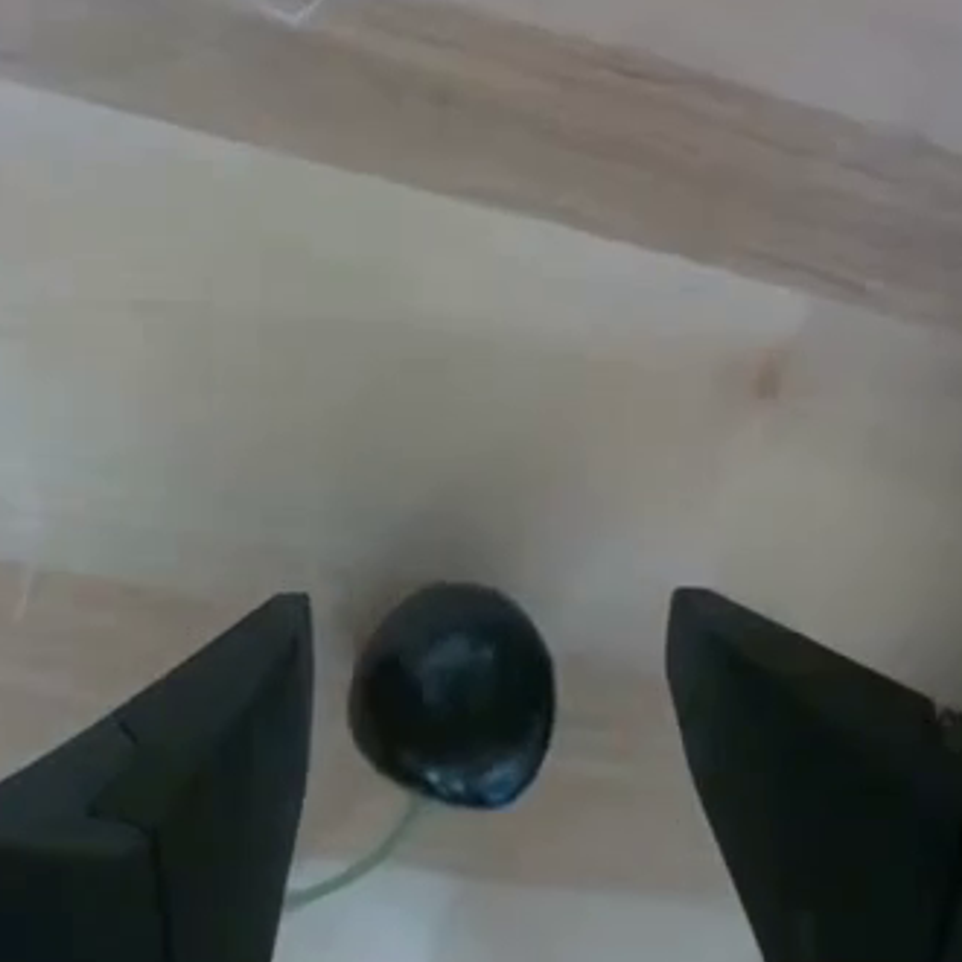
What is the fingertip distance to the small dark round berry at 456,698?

10 millimetres away.

